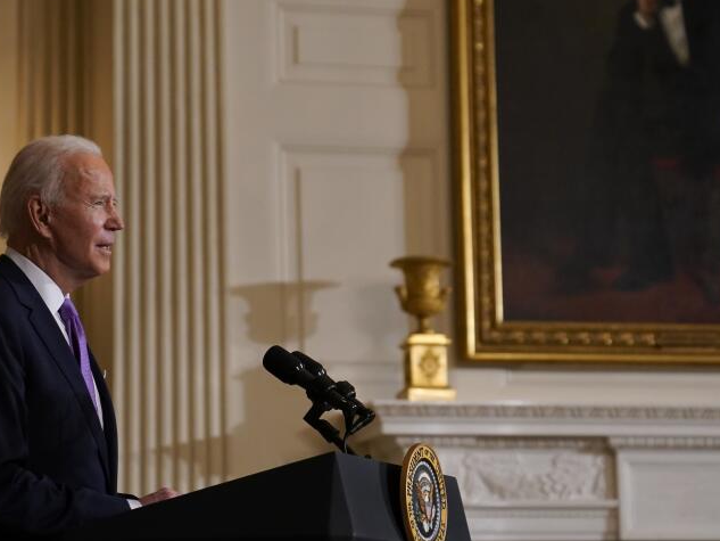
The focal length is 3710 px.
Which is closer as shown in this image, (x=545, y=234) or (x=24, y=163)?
(x=24, y=163)

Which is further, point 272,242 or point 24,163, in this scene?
point 272,242

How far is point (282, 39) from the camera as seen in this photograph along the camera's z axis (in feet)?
41.5

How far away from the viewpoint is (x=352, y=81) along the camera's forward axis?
1267cm

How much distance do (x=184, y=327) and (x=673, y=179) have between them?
79.7 inches

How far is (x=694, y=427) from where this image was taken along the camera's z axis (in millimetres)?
11909

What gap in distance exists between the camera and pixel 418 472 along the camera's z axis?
5.53 m

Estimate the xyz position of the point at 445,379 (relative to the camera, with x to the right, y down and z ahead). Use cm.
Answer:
(27, 35, 1177)

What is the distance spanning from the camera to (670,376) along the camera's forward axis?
500 inches

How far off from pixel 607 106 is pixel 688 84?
34cm

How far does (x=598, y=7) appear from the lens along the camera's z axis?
13.1m

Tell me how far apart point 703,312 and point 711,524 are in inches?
42.6

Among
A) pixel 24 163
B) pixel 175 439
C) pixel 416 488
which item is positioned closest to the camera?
pixel 416 488

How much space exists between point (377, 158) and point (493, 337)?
0.73 m

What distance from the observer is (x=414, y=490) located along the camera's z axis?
5.46 meters

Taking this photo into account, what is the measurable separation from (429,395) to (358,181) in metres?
1.14

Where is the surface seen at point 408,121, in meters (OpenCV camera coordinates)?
(0.17, -0.51, 12.69)

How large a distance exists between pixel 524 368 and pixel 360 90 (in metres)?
1.10

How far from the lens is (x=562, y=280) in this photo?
41.6 ft

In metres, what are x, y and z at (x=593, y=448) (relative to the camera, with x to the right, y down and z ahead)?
(0.74, 0.57, 11.87)

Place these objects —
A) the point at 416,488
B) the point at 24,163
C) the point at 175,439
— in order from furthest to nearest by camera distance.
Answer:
1. the point at 175,439
2. the point at 24,163
3. the point at 416,488

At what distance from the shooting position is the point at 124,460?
11.6 metres

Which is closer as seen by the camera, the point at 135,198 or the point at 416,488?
the point at 416,488
